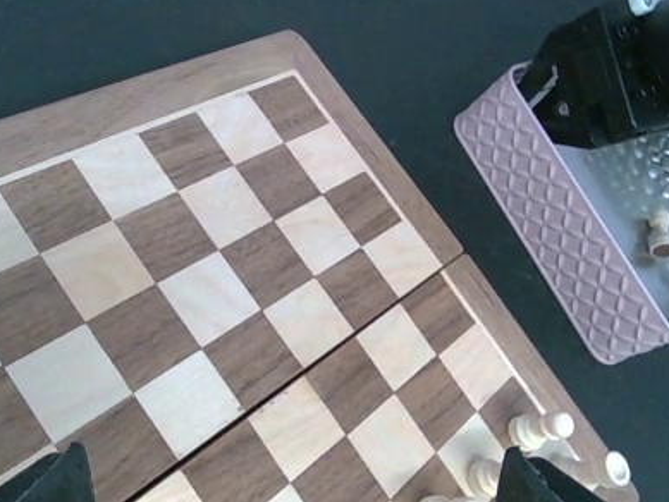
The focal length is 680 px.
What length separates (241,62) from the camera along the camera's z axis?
0.32 m

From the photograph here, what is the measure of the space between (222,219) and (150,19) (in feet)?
0.41

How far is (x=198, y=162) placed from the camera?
11.09 inches

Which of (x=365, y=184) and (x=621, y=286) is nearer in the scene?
(x=365, y=184)

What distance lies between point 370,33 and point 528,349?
210 mm

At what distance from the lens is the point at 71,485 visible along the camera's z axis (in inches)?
3.30

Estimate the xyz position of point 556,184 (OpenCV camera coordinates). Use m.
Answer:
(0.118, -0.035, 0.368)

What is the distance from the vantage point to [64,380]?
218 mm

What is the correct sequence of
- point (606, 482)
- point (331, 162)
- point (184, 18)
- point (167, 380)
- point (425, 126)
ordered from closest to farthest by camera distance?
point (167, 380)
point (606, 482)
point (331, 162)
point (184, 18)
point (425, 126)

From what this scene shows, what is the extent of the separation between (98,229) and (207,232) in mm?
43

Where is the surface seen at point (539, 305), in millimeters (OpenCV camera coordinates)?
(113, 30, 381)

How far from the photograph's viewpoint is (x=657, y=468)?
1.220ft

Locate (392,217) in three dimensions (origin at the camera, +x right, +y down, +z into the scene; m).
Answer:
(0.027, -0.016, 0.321)

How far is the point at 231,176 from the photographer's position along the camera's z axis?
0.940ft

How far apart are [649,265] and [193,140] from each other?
1.017ft

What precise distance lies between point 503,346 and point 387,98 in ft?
0.52

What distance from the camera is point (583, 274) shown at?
37.2 centimetres

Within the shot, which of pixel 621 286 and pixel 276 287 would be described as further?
pixel 621 286

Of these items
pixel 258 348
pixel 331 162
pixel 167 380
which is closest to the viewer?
pixel 167 380

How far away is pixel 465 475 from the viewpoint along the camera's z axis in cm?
28.0

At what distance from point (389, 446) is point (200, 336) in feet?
0.29

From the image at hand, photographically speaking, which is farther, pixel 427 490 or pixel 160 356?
pixel 427 490

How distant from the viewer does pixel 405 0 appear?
0.44 meters
